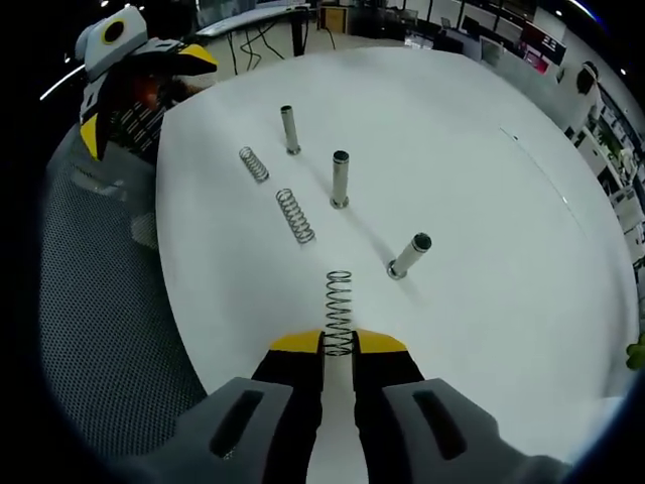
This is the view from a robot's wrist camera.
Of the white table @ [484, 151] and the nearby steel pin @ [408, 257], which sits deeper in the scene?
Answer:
the white table
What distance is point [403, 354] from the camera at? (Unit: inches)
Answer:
Around 3.1 inches.
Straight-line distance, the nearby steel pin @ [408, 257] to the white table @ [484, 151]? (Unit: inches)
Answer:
~10.0 inches
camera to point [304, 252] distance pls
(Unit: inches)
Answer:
Somewhere near 6.9 inches.
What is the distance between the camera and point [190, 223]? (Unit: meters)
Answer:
The depth is 0.190 meters.
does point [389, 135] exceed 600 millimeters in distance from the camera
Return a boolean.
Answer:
false
